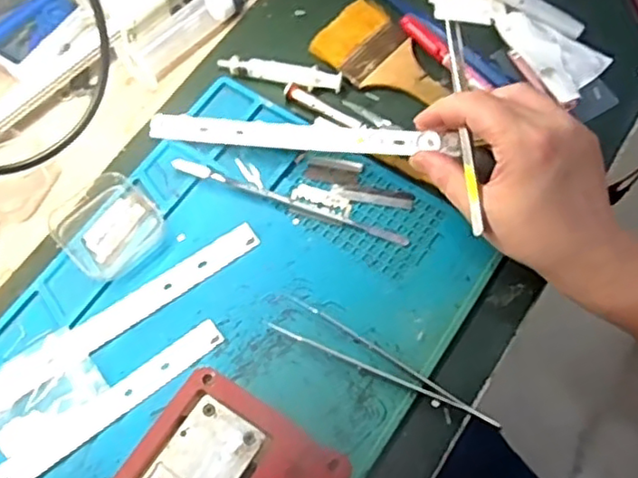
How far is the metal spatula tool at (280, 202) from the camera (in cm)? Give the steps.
Edges: (172, 161), (408, 244)
Actual size across the line of sight ≈ 17.3 cm
Apparent size = √((408 − 172)² + (244 − 161)²) = 250 px
Focal length ≈ 620 px
Depth = focal length × actual size / apparent size = 620 × 17.3 / 250 = 42.9 cm
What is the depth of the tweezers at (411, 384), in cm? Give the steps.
Edges: (282, 297), (499, 430)
Actual size across the line of sight ≈ 15.8 cm
Apparent size = √((499 − 282)² + (430 − 297)²) = 255 px
Depth = focal length × actual size / apparent size = 620 × 15.8 / 255 = 38.4 cm
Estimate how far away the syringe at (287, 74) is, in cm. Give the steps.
Edges: (217, 66), (342, 82)
Actual size across the line of sight ≈ 9.5 cm
Apparent size = √((342 − 217)² + (82 − 66)²) = 126 px
Depth = focal length × actual size / apparent size = 620 × 9.5 / 126 = 46.7 cm
